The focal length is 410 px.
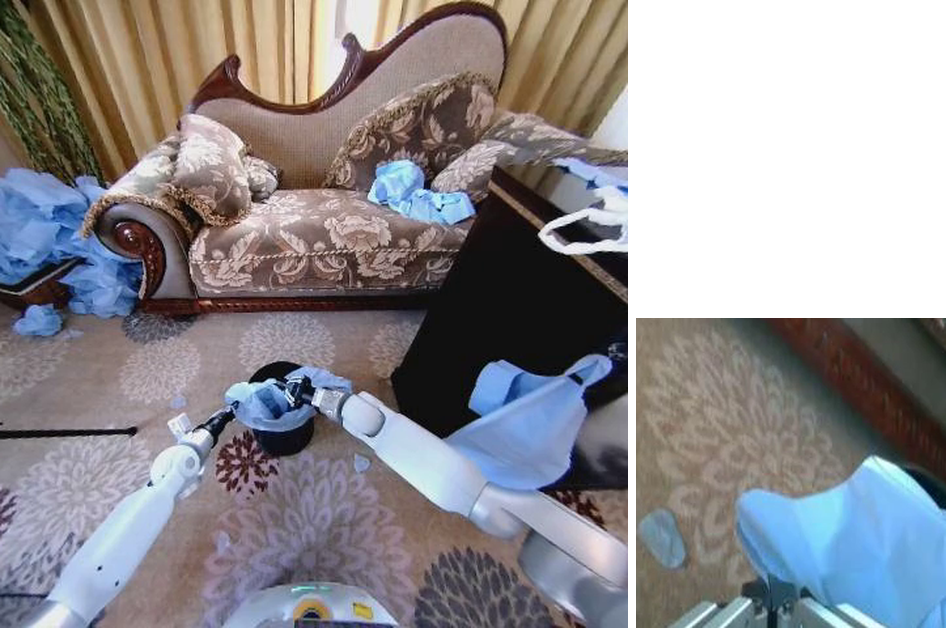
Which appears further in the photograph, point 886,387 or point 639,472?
point 886,387

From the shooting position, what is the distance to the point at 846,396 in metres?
0.778

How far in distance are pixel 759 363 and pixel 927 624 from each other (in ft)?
2.084

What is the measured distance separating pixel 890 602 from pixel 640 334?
0.511 metres

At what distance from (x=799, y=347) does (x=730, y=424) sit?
0.597ft

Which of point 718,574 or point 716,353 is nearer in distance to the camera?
point 718,574

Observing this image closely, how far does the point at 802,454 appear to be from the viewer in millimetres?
741

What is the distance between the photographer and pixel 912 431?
32.28 inches

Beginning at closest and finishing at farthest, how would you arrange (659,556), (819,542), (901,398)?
(819,542) < (659,556) < (901,398)

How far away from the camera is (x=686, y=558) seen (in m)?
0.456

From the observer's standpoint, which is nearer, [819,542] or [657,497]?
[819,542]

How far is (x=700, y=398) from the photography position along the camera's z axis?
605 mm

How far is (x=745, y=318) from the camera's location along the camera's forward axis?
2.689 feet

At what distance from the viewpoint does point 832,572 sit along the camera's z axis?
0.186 metres

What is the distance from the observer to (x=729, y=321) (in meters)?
0.767

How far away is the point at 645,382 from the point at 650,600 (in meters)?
0.242

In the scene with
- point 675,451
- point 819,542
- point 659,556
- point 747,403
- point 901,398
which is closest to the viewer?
point 819,542

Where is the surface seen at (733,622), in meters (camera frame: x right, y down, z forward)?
(-0.021, 0.039, 0.141)

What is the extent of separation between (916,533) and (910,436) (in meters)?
0.661

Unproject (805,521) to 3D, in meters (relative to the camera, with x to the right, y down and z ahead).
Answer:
(0.006, 0.016, 0.191)

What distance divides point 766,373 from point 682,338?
18.6 cm

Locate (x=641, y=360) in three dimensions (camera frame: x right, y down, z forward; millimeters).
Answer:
(-212, -121, 553)

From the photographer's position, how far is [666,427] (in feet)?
1.729
